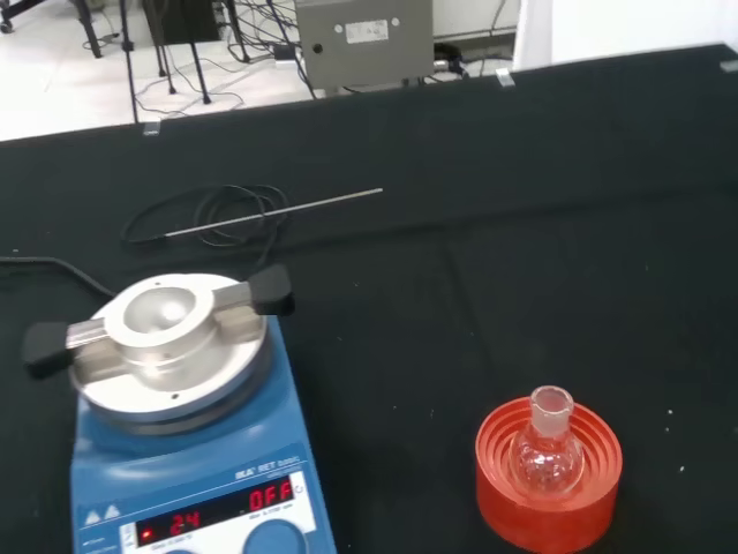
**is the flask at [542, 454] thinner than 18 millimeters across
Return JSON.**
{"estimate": false}

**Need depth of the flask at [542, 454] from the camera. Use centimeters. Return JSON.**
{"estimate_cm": 46.1}

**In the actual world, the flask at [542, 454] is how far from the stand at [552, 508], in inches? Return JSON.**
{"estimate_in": 1.4}

